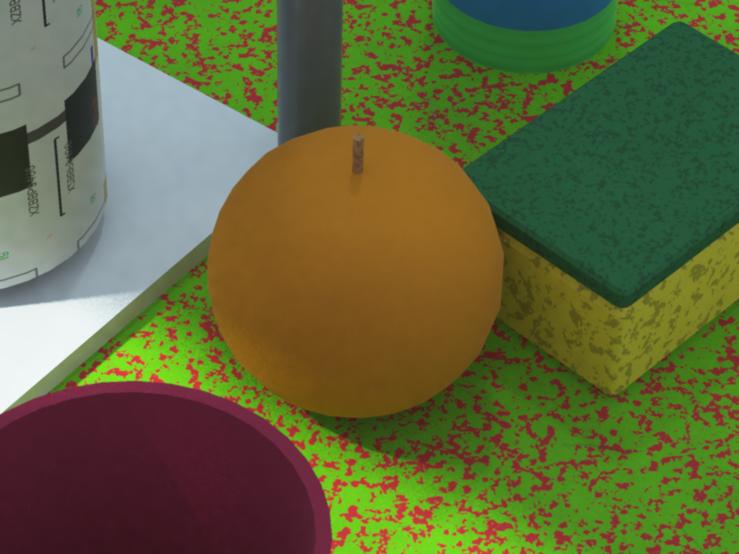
The estimated depth of the surface at (282, 353) from the camera is 619mm.
Looking through the camera, the surface at (404, 313) is about 612mm away.
The depth of the sponge at (623, 209) is 653mm.
By my estimate, the surface at (365, 322) is 611mm from the camera.
When the surface at (98, 198) and the surface at (327, 553) are compared by camera distance, the farther is the surface at (98, 198).
